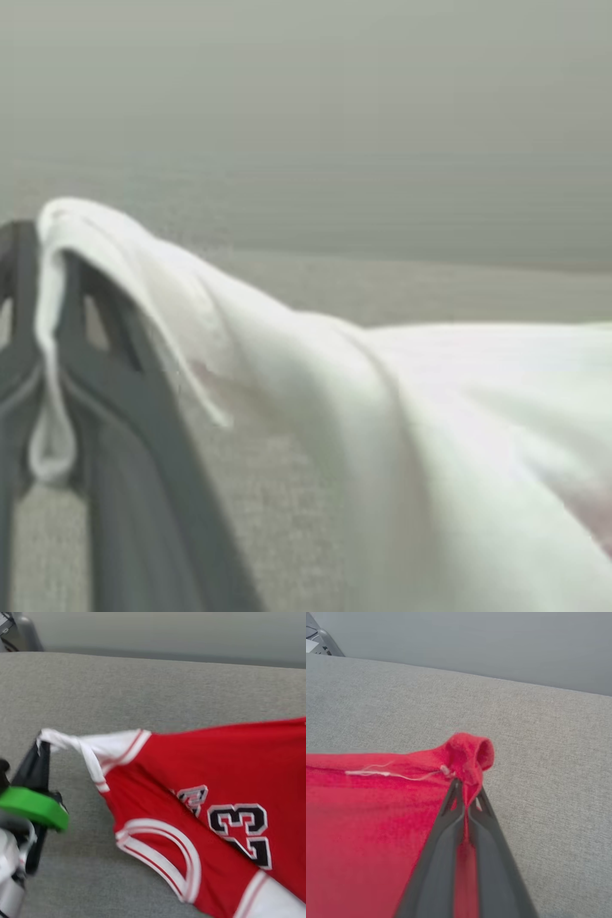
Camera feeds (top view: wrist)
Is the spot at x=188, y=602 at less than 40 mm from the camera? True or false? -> False.
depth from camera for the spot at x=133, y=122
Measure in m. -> 0.602 m.
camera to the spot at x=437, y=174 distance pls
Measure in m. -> 0.688 m.
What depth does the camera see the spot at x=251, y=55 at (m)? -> 0.591 m.
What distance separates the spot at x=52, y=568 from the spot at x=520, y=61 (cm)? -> 51.0 cm.
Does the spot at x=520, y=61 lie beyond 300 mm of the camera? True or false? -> True.
